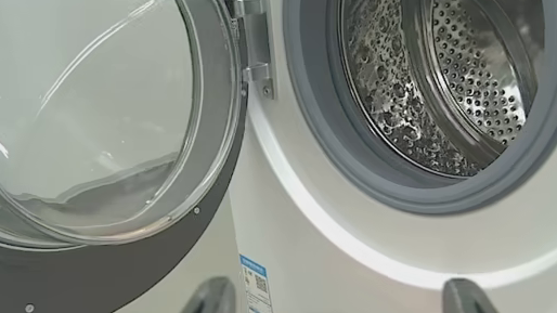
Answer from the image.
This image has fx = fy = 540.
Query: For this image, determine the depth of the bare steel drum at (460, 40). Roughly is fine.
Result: It's about 47 cm away.
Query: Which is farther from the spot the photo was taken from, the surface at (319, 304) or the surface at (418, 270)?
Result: That would be the surface at (319, 304).
